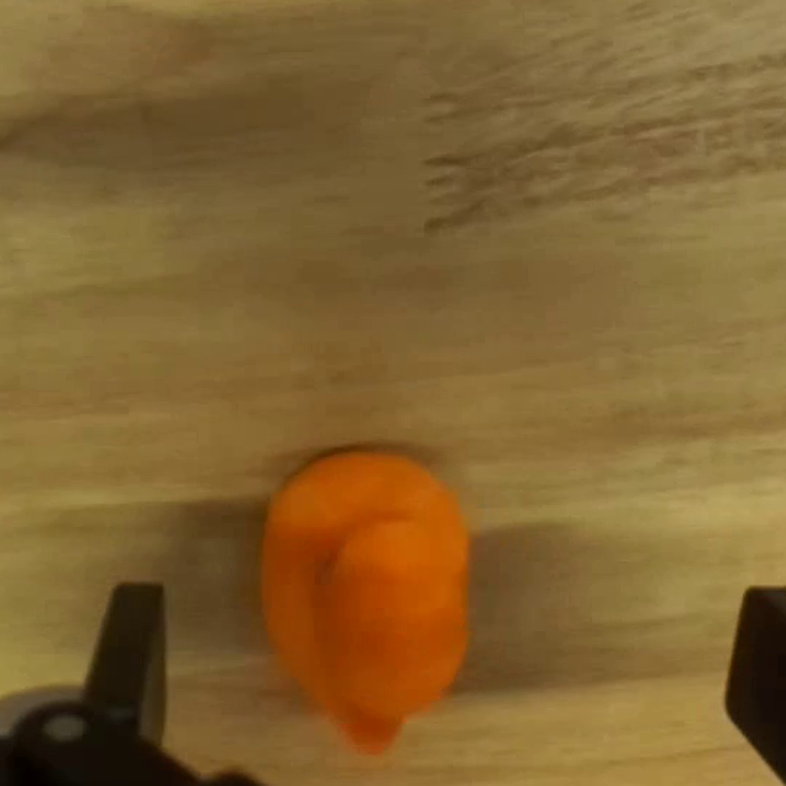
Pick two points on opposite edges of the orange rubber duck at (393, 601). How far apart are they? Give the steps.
Physical size: about 3.6 cm
Edges: (262, 599), (466, 603)
Size in the image = sqrt((466 - 262)^2 + (603 - 599)^2) = 204 px
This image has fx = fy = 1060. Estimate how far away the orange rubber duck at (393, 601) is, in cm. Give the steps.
Distance from the camera = focal length * physical size / size in the image = 1060 * 3.6 / 204 = 18.7 cm
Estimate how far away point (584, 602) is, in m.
0.208
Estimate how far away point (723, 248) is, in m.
0.187
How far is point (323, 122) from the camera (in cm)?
17.9
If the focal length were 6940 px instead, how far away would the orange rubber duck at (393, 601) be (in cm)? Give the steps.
Distance from the camera = focal length * physical size / size in the image = 6940 * 3.6 / 204 = 122.5 cm
